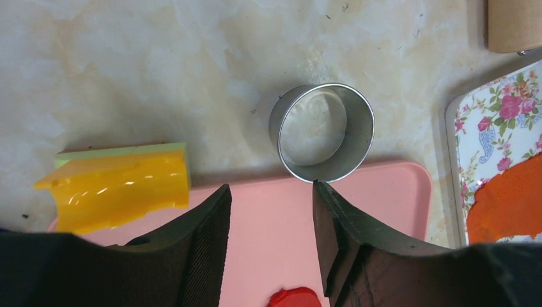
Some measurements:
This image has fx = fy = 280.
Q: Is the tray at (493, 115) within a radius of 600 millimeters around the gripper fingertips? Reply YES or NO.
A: YES
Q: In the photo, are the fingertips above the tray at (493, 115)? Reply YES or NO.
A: NO
